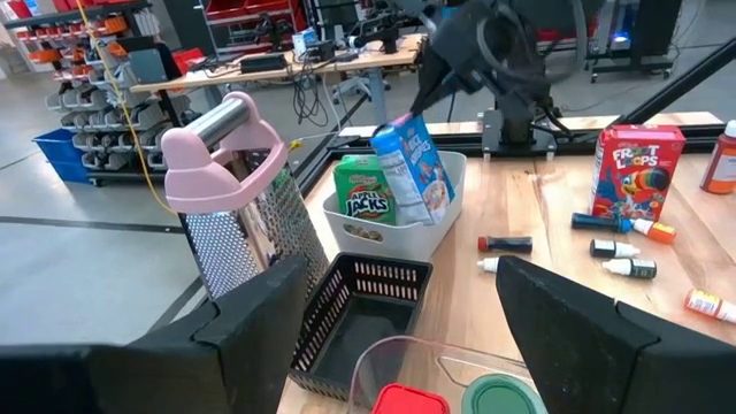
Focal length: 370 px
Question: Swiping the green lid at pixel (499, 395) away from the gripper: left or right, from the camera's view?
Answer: Right.

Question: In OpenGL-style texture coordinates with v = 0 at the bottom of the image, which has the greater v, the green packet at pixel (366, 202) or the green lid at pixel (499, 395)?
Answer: The green packet.

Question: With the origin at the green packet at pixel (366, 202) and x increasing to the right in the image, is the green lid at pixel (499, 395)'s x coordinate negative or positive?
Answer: Positive.

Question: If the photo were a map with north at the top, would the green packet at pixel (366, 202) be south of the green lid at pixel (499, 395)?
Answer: No.

